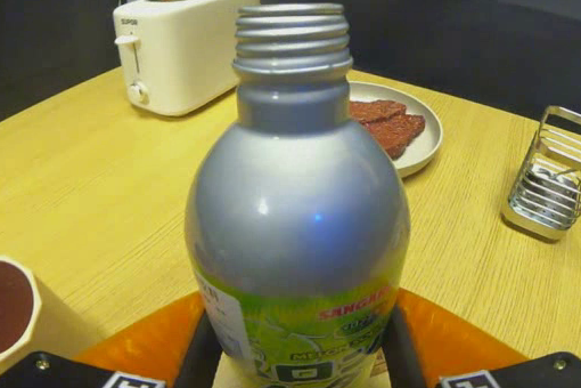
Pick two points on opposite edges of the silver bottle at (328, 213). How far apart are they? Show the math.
True span: about 5.5 cm
Endpoints: (187, 213), (407, 213)
Apparent span = 407 - 187 = 220 px
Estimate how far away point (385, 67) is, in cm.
65.4
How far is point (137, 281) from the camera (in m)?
0.238
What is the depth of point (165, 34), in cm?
39.7
